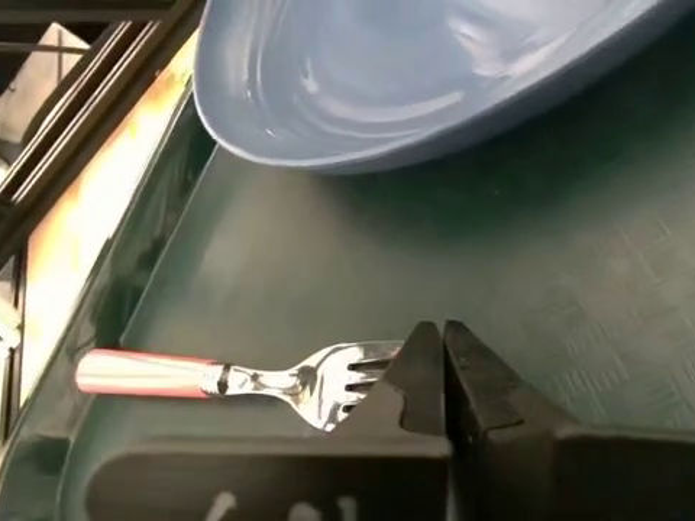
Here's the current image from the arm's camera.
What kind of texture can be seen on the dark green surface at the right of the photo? A woven, basket-like texture
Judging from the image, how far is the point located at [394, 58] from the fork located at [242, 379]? 13.6 centimetres
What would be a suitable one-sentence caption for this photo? A robot gripper reaches toward a fork lying on a dark green tray beside a blue dish.
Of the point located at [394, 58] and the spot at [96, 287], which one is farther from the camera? the spot at [96, 287]
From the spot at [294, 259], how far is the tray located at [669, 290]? 12.6 centimetres
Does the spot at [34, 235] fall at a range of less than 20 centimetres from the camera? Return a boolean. false
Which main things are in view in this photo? A fork, a blue dish, a green tray and a black gripper
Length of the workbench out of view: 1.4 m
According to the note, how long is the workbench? 1.4 m
